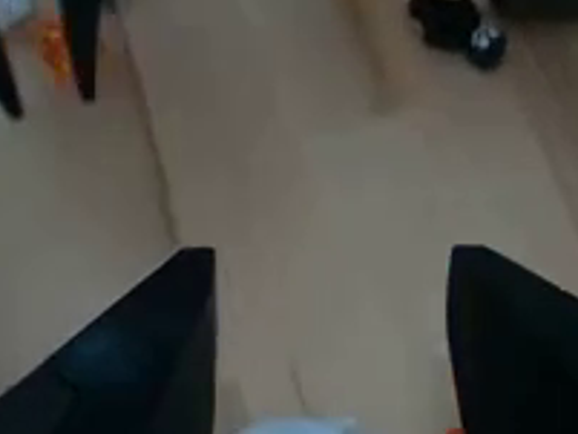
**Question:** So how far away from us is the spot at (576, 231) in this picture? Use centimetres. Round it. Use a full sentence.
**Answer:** The distance from the camera to the spot at (576, 231) is 28 centimetres.

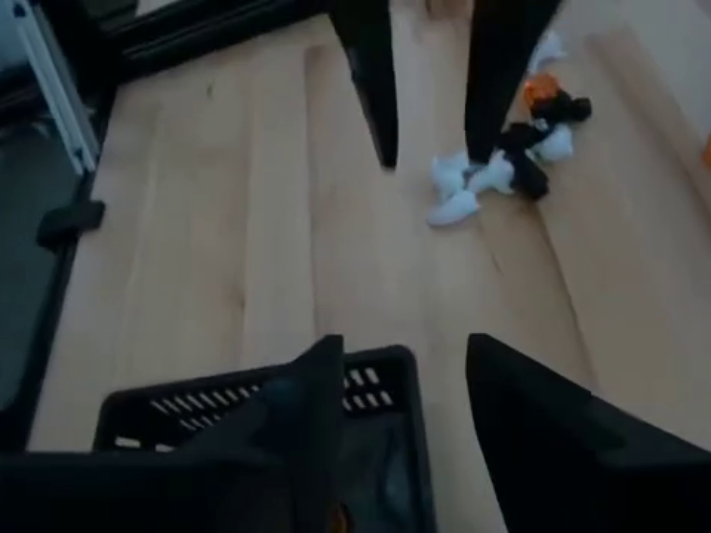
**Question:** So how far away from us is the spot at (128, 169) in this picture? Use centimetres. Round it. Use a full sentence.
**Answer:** The distance from the camera to the spot at (128, 169) is 40 centimetres.

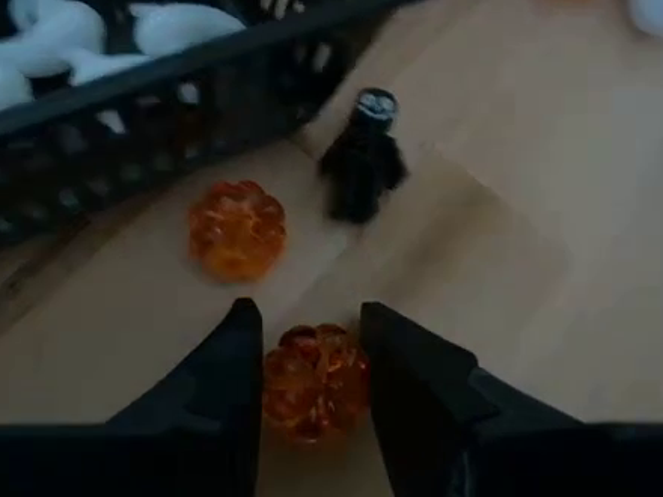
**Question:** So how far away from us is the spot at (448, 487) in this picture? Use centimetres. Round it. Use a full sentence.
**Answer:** The distance from the camera to the spot at (448, 487) is 7 centimetres.

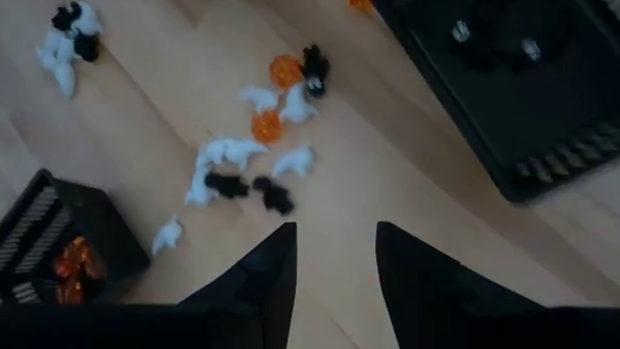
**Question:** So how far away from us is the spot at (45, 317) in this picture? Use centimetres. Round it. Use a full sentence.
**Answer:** The distance from the camera to the spot at (45, 317) is 4 centimetres.

